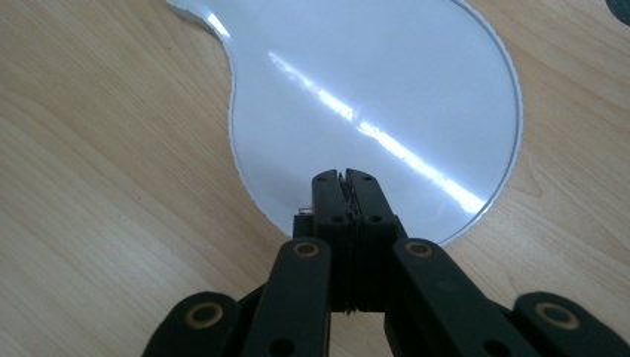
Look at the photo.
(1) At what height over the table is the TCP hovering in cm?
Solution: approximately 9.0 cm
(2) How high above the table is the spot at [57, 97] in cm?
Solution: approximately 0.0 cm
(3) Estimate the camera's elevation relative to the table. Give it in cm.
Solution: approximately 20.3 cm
